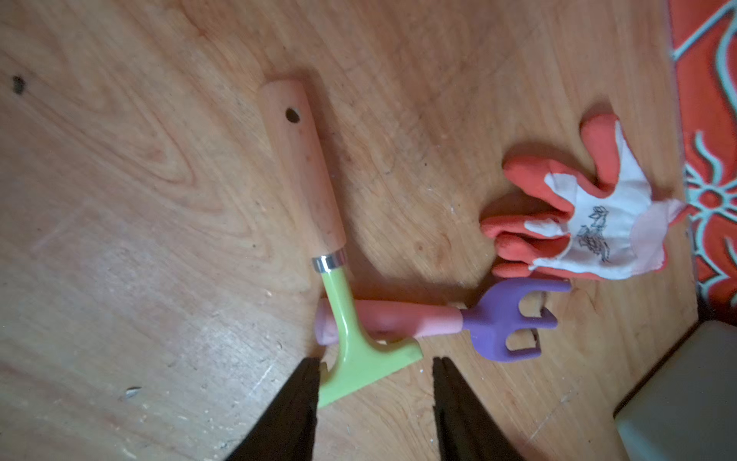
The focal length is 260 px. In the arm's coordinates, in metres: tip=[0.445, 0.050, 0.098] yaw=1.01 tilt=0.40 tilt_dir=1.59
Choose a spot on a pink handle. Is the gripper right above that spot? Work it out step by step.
Pink handle: pixel (392, 320)
Going straight down, the gripper lands at: (341, 298)
Offset right in the picture ≈ 0.033 m
Offset up in the picture ≈ -0.025 m
Picture right, in the arm's axes = (cos(yaw), sin(yaw)) = (cos(1.01), sin(1.01)) = (0.532, 0.847)
Picture up, in the arm's axes = (-sin(yaw), cos(yaw)) = (-0.847, 0.532)
Move = offset right * picture right + offset up * picture up = 0.033 * (0.532, 0.847) + (-0.025) * (-0.847, 0.532) = (0.039, 0.015) m
New position = tip + move = (0.445, 0.050) + (0.039, 0.015) = (0.484, 0.065) m
Length of the move = sqrt(0.039^2 + 0.015^2) = 0.042 m
Lined up (within 0.02 m)? 0.042 >= 0.02, so no
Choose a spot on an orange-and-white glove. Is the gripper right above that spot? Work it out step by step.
Orange-and-white glove: pixel (600, 237)
Going straight down, the gripper lands at: (341, 298)
Offset right in the picture ≈ 0.226 m
Offset up in the picture ≈ 0.005 m
Picture right, in the arm's axes = (cos(yaw), sin(yaw)) = (cos(1.01), sin(1.01)) = (0.532, 0.847)
Picture up, in the arm's axes = (-sin(yaw), cos(yaw)) = (-0.847, 0.532)
Move = offset right * picture right + offset up * picture up = 0.226 * (0.532, 0.847) + 0.005 * (-0.847, 0.532) = (0.116, 0.194) m
New position = tip + move = (0.445, 0.050) + (0.116, 0.194) = (0.561, 0.244) m
Length of the move = sqrt(0.116^2 + 0.194^2) = 0.226 m
Lined up (within 0.02 m)? 0.226 >= 0.02, so no
